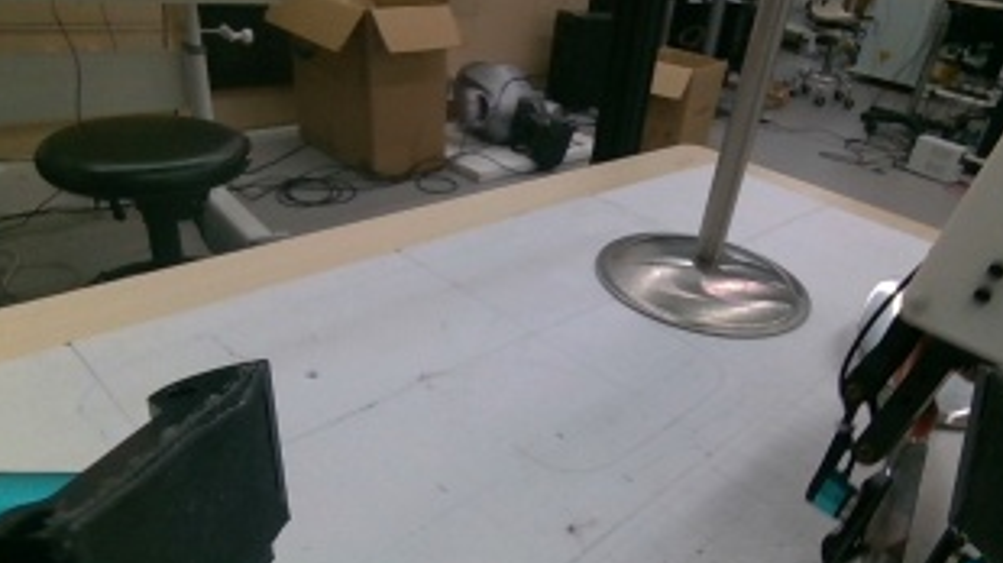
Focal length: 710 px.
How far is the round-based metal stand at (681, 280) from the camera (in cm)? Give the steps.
Actual size: about 14.7 cm
Edges: (596, 261), (807, 310)
Size in the image = sqrt((807 - 596)^2 + (310 - 261)^2) = 217 px
Depth = focal length * actual size / size in the image = 710 * 14.7 / 217 = 48.1 cm
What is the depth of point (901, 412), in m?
0.244
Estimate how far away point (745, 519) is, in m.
0.303
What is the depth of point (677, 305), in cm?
45.1
